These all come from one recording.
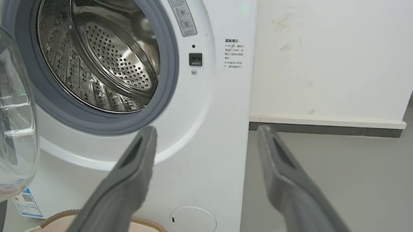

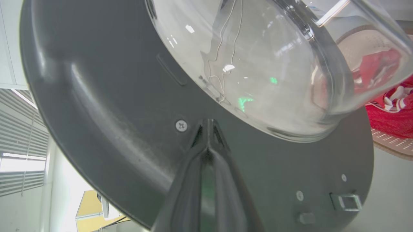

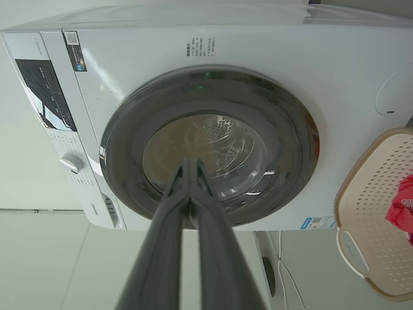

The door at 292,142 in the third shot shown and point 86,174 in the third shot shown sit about 19.9 inches from each other.
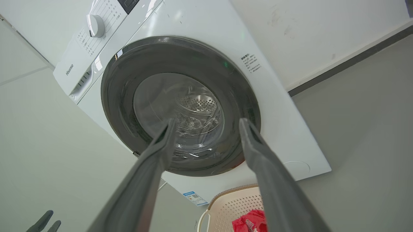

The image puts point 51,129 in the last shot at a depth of 39.9 inches.
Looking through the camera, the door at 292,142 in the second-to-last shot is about 18.0 inches away.
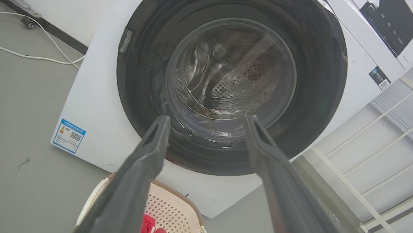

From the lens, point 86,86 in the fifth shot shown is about 17.9 inches away.
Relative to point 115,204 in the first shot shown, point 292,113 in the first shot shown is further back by 40.4 inches.
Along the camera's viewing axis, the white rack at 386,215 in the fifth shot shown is 53.6 inches out.
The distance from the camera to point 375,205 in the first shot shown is 30.6 inches.
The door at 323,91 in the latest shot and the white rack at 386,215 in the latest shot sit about 65.8 inches from each other.
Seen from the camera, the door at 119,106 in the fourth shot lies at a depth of 19.7 inches.
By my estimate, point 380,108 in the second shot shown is 14.8 inches from the camera.
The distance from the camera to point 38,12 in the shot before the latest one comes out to 36.7 inches.
